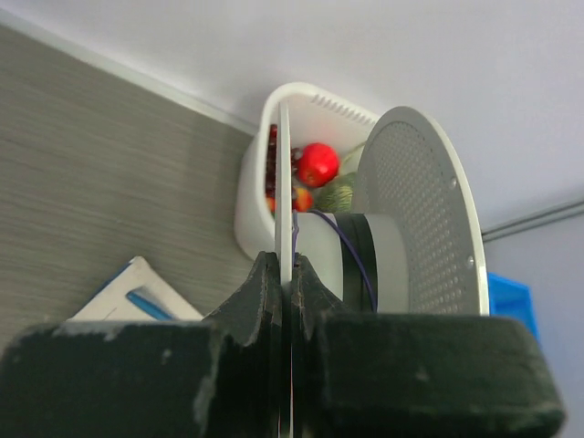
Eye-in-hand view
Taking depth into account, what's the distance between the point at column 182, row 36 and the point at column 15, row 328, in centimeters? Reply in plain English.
Straight-line distance, the point at column 182, row 36 to the point at column 15, row 328: 43.5 centimeters.
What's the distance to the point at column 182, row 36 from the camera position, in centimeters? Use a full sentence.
The camera sees the point at column 182, row 36 at a depth of 52.2 centimeters.
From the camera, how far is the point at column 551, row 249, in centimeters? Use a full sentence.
Relative to the camera, the point at column 551, row 249 sits at a depth of 81.5 centimeters.
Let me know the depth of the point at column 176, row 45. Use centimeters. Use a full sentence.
The point at column 176, row 45 has a depth from the camera of 53.6 centimeters.
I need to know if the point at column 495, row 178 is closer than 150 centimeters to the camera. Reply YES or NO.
YES.
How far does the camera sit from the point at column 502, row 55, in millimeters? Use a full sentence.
Measured from the camera, the point at column 502, row 55 is 497 millimeters away.
